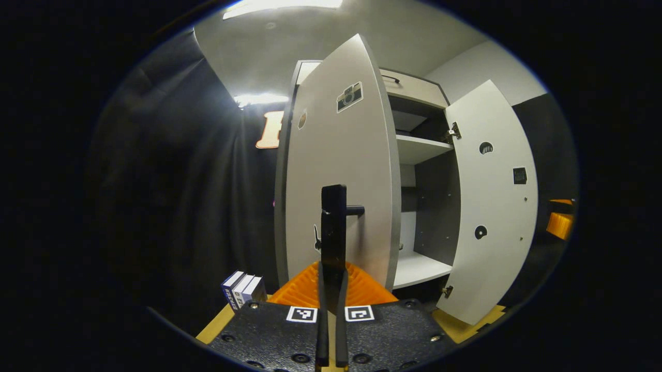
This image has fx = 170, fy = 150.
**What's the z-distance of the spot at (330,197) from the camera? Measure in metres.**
0.123 metres

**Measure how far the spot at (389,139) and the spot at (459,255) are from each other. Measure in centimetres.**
49.2 centimetres

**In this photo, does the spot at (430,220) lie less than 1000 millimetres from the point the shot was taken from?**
yes

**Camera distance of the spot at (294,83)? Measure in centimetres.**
35.2 centimetres

